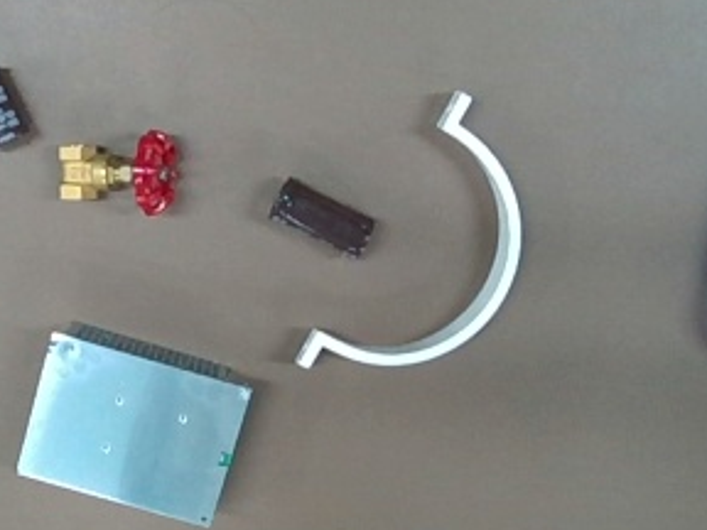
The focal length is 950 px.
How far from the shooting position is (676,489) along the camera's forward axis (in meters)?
0.678

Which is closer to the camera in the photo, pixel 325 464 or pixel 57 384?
pixel 57 384

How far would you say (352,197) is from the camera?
0.619m

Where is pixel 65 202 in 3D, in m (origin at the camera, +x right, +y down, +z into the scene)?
(-0.187, -0.041, 0.599)

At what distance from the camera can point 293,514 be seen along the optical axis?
65.2cm

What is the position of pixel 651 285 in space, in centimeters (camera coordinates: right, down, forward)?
(19.2, 1.3, 65.1)

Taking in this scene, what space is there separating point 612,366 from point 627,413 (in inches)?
1.35

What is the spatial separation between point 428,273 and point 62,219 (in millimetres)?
241

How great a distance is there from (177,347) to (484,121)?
0.246m

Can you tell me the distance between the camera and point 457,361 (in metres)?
0.646

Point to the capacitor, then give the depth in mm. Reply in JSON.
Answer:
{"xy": [325, 217], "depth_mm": 597}

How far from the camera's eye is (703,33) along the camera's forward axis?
62.6cm

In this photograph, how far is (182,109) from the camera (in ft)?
1.959

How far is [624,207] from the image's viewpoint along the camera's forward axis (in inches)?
25.19

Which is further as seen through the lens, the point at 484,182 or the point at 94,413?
the point at 484,182

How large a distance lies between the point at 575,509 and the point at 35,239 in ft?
1.333

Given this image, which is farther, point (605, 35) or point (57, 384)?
point (605, 35)

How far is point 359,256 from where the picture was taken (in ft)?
2.052
